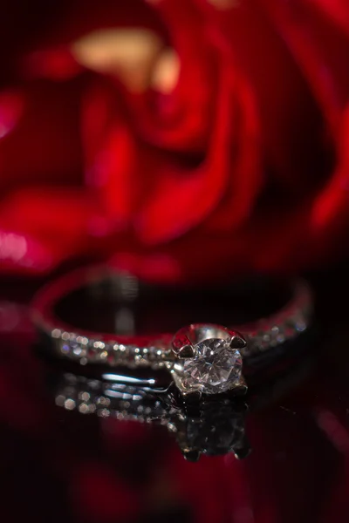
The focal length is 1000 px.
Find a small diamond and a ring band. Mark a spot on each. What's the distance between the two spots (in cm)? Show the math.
Small diamond: pixel (212, 367), depth ≈ 6.8 cm
Ring band: pixel (168, 350), depth ≈ 7.0 cm
Offset across the image ≈ 0.3 cm
Depth offset = 7.0 - 6.8 = 0.2 cm
Distance = sqrt(offset across the image^2 + depth offset^2) = sqrt(0.3^2 + 0.2^2) = 0.4 cm
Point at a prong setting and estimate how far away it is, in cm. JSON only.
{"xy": [208, 360], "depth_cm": 6.8}
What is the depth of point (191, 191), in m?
0.085
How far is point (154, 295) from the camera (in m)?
0.092
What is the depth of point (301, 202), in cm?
8.7
